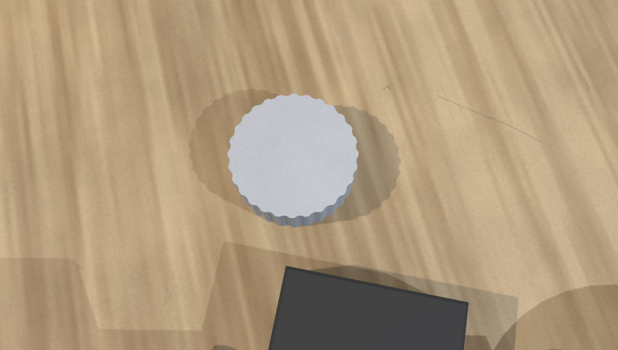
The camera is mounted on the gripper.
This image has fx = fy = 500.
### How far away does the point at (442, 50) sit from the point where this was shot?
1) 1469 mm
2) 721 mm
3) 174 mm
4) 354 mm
3

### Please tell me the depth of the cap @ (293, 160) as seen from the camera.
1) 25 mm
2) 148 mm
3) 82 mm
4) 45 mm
2

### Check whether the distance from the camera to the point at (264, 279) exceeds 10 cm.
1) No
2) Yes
2

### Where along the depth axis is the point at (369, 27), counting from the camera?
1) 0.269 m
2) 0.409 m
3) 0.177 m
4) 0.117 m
3

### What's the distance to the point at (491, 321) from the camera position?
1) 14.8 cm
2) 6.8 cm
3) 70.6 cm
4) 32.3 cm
1

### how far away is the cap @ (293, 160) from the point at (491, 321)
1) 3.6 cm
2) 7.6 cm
2

